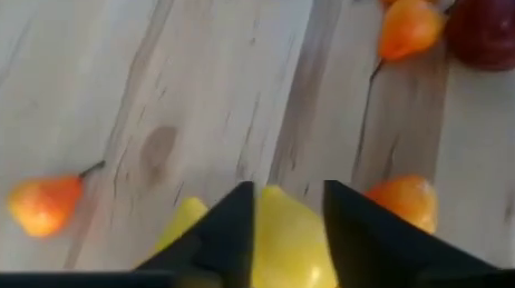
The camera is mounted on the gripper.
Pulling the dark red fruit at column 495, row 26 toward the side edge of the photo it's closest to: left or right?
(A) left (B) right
B
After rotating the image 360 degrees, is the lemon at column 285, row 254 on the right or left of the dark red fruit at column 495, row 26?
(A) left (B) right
A
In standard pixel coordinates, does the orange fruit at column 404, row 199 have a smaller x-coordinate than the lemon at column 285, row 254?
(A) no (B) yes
A
